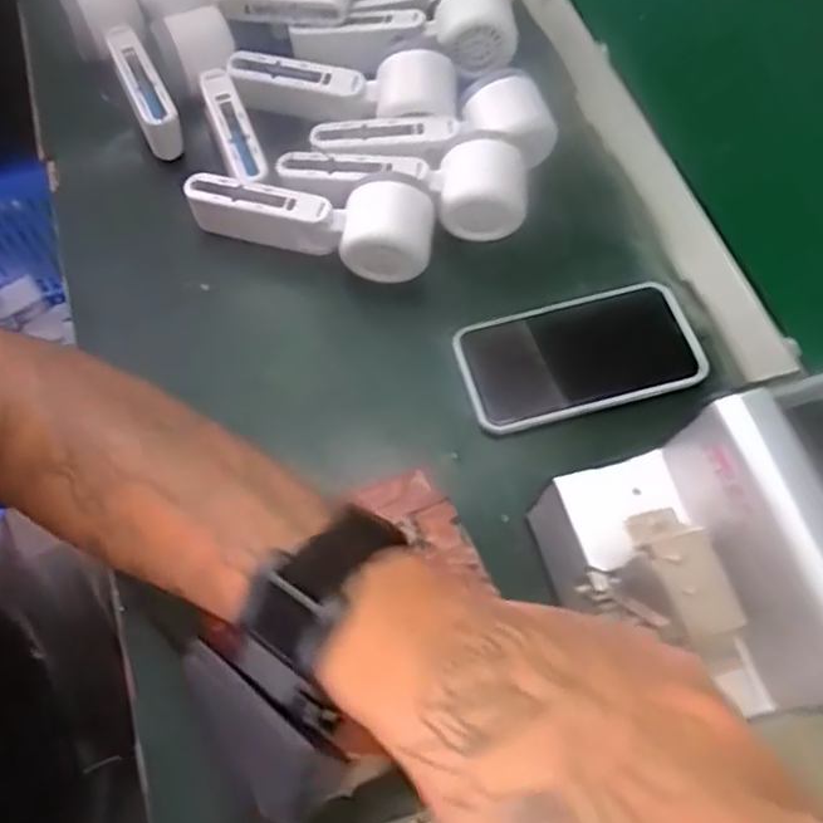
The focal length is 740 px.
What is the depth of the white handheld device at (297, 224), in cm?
49.7
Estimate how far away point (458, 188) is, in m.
0.48
